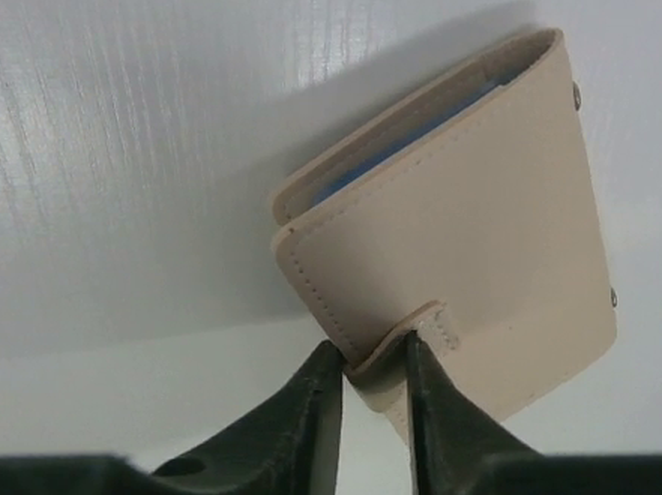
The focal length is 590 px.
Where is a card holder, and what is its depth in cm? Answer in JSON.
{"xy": [446, 224], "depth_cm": 13.6}
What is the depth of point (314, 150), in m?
0.13
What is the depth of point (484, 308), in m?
0.15
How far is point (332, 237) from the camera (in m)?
0.13
